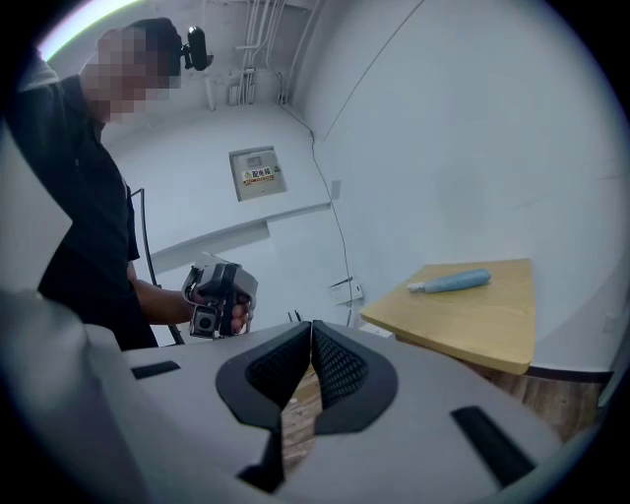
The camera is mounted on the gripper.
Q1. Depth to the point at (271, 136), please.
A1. 133.8 centimetres

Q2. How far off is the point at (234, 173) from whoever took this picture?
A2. 122.9 centimetres

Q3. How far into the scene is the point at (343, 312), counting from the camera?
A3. 142.5 centimetres

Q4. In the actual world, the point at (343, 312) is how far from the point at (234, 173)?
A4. 172.6 centimetres

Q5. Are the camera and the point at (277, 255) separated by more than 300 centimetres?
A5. nope

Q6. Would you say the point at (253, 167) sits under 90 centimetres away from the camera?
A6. nope

